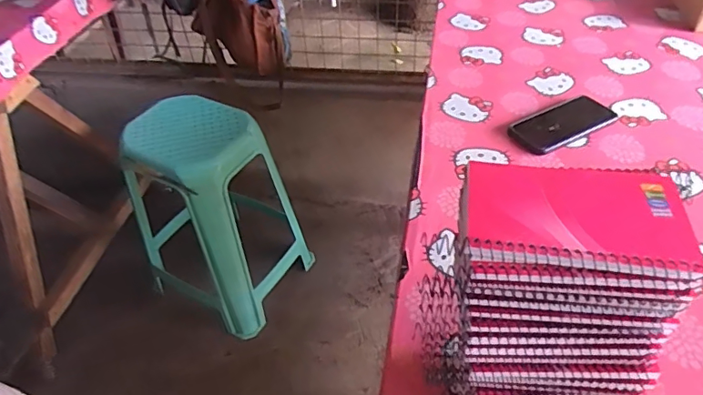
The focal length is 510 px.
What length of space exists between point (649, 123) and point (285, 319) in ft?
3.755

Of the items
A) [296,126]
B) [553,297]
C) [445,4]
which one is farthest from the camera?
[296,126]

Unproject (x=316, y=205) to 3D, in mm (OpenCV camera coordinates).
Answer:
(-130, 29, 1905)

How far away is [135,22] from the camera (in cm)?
162.9

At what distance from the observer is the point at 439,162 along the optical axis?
76.2 cm

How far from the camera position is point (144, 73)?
1760mm

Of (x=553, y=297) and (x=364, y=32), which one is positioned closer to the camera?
(x=553, y=297)

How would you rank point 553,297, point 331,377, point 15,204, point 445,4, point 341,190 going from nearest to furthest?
point 553,297
point 445,4
point 15,204
point 331,377
point 341,190

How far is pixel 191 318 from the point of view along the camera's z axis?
63.34 inches

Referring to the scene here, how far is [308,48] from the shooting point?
158.6 cm

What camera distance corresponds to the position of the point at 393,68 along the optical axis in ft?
5.308

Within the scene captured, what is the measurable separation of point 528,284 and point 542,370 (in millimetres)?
94

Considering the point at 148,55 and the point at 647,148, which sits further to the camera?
the point at 148,55

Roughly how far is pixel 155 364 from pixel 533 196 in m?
1.506

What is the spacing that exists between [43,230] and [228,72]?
0.752 m

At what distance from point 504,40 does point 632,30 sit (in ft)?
0.846

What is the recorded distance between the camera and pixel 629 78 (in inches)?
35.69

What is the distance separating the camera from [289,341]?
1.537m

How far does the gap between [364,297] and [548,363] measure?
1.306 metres

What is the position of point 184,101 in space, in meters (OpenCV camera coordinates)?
(-0.457, -0.263, 1.400)

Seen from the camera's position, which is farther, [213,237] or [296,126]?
[296,126]

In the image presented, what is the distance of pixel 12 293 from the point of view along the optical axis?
4.358 feet

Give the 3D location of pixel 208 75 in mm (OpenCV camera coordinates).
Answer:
(-478, -408, 1706)
